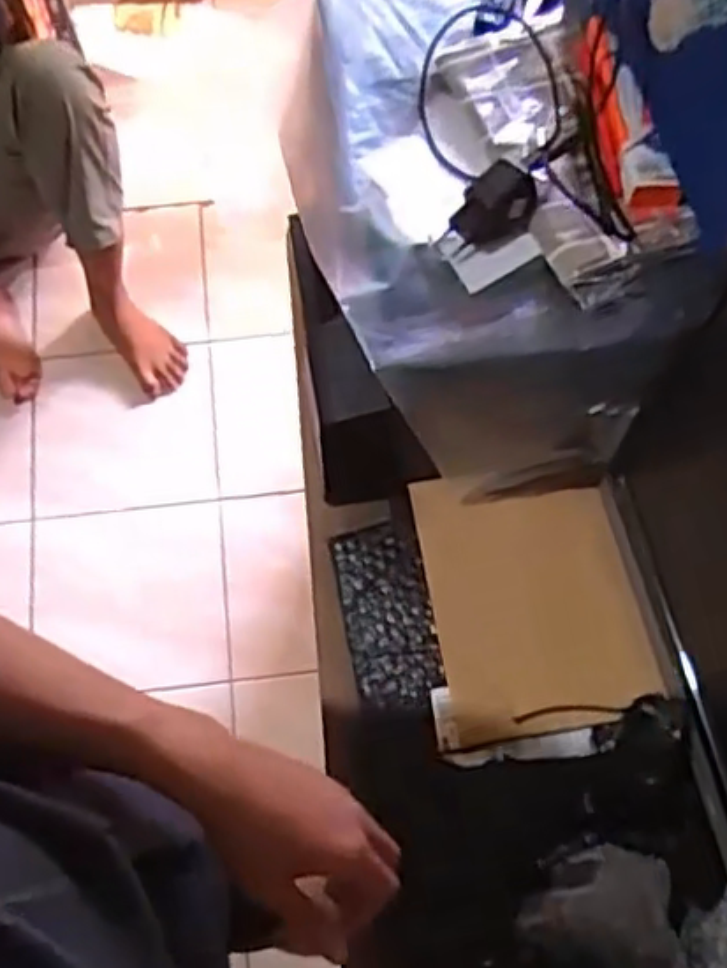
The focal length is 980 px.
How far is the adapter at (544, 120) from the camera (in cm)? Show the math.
Endpoints: (452, 16), (625, 253)
Real span ≈ 21.5 cm
Span in pixels = √((625 - 452)² + (253 - 16)²) = 293 px
Depth = focal length × real span / span in pixels = 980 × 21.5 / 293 = 71.9 cm
